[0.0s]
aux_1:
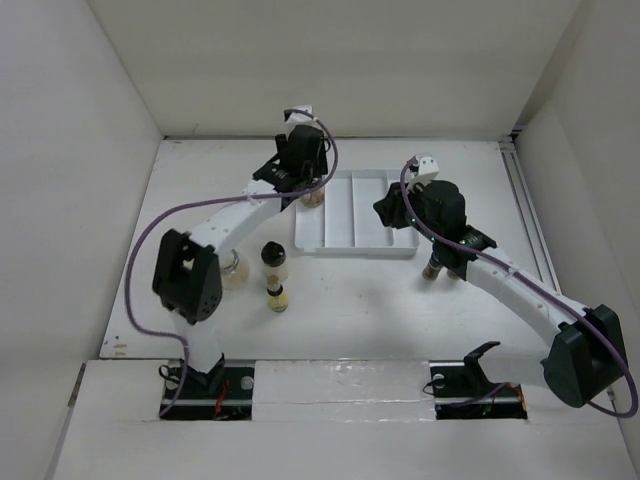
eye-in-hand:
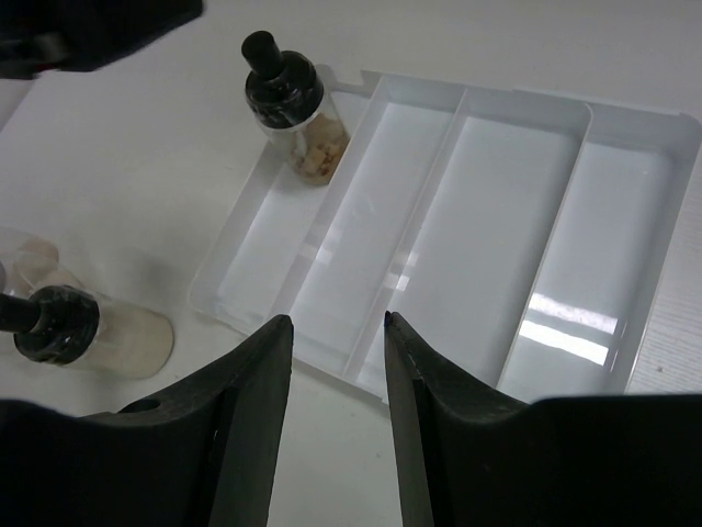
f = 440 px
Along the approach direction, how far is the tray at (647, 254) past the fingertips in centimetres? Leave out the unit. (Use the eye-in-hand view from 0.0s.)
12.3
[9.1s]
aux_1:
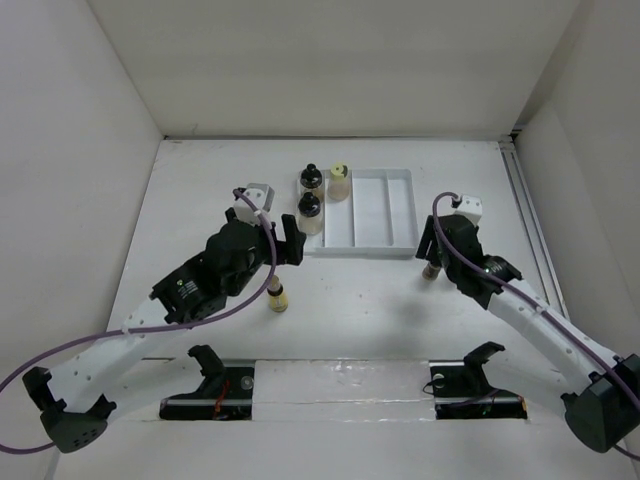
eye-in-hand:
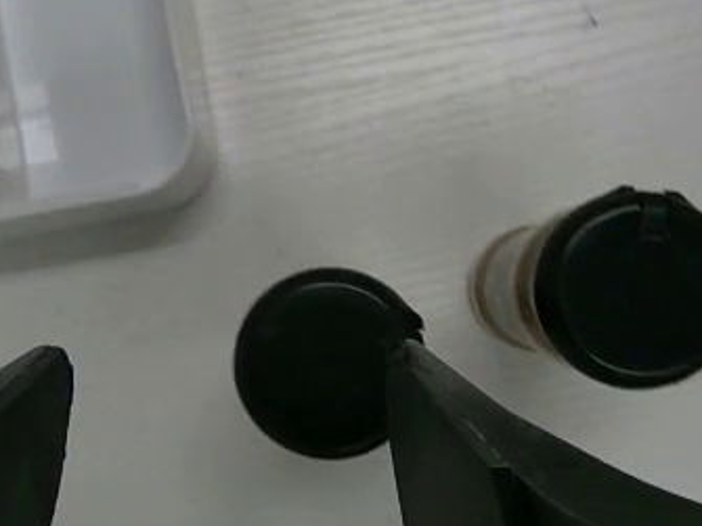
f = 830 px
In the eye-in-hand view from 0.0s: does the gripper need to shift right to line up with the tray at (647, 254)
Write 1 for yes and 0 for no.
1
